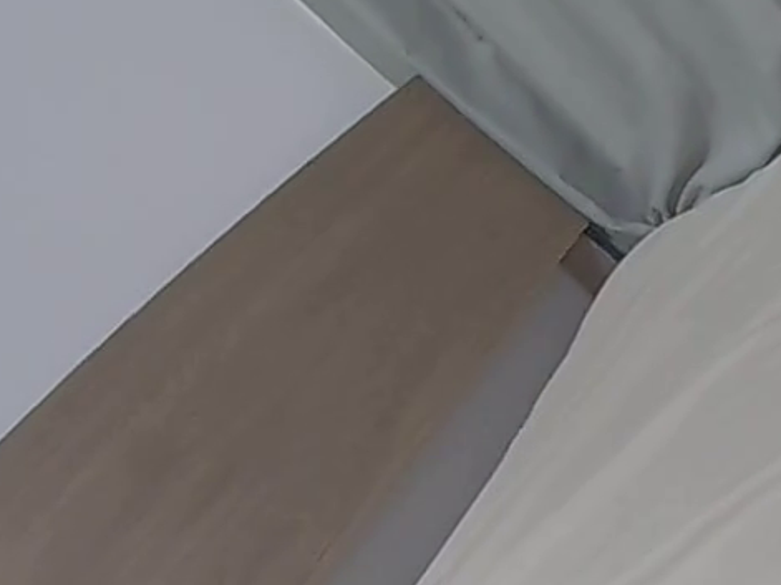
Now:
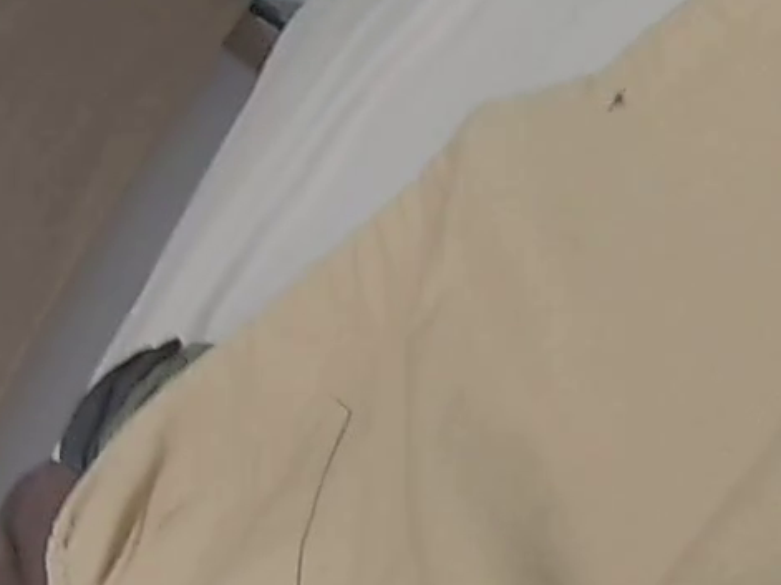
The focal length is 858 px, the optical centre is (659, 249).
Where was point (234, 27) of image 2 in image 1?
[571, 248]
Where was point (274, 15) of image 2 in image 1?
[609, 244]
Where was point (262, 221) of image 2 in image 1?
[608, 570]
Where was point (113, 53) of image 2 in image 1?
[455, 267]
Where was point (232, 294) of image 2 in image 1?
out of view
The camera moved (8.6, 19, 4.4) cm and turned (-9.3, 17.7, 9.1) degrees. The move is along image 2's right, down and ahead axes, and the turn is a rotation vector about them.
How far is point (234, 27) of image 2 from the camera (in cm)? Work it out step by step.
In image 1: (571, 248)
Lens distortion: too large to triangulate
Depth by eye ~ 126.6 cm
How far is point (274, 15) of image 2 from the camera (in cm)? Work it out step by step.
In image 1: (609, 244)
Lens distortion: too large to triangulate
Depth by eye ~ 132.6 cm
